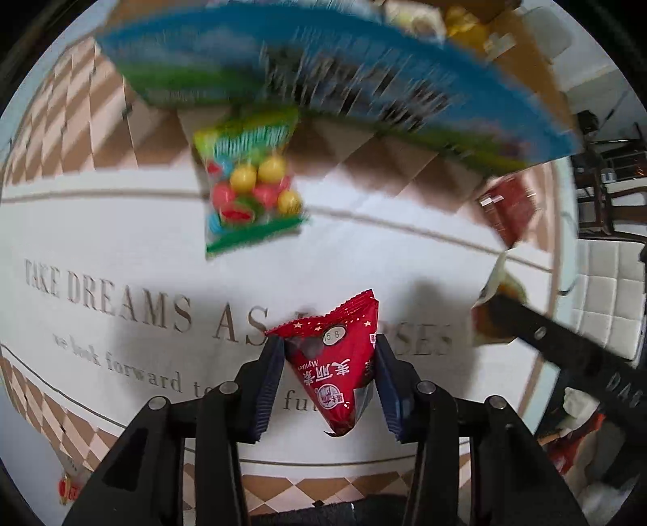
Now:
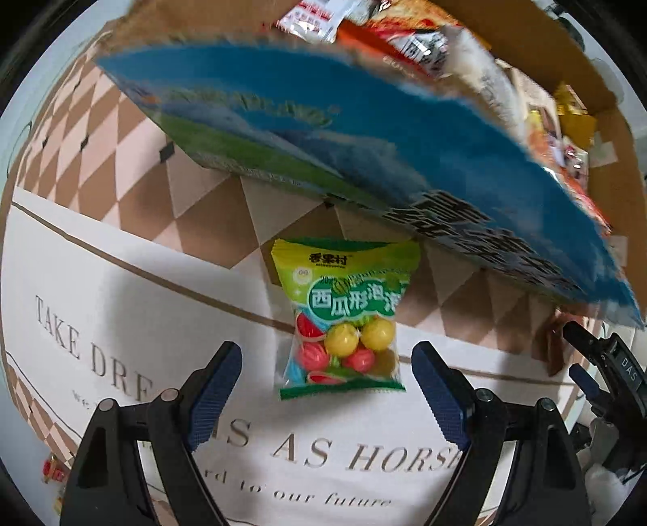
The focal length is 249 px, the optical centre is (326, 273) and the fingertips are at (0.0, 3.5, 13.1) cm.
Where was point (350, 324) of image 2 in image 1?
[246, 163]
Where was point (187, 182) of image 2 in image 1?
[141, 126]
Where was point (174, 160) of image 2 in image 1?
[132, 115]
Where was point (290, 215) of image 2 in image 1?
[209, 120]
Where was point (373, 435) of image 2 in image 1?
[301, 296]
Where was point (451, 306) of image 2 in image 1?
[354, 163]
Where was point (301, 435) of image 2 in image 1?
[236, 305]
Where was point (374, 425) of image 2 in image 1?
[299, 284]
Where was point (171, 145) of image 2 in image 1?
[129, 106]
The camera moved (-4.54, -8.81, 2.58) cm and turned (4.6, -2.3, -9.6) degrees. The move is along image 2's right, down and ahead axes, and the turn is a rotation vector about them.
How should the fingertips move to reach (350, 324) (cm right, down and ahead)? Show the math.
In image 1: (246, 163)
Lens distortion: too large to triangulate
Depth ≈ 13.1 cm
Right of the camera = (x − centre x) × depth ÷ focal length = (350 − 326) × 13.1 ÷ 249 = 1.3 cm
Down from the camera = (y − centre y) × depth ÷ focal length = (324 − 273) × 13.1 ÷ 249 = 2.7 cm
From the fingertips = (right, down, depth) − fingertips = (1.3, 2.7, 13.1) − (0.0, 3.5, 13.1) = (1.3, -0.8, 0.0) cm
If I closed now, would that point be between the fingertips? yes
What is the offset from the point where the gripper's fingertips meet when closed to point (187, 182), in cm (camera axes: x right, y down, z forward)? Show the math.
In image 1: (141, 126)
Lens distortion: too large to triangulate
Depth ≈ 14.2 cm
Right of the camera ≈ -9.5 cm
Down from the camera ≈ -6.2 cm
From the fingertips = (right, down, depth) − fingertips = (-9.5, -6.2, 14.2) − (0.0, 3.5, 13.1) = (-9.5, -9.7, 1.1) cm
If I closed now, would that point be between the fingertips? no
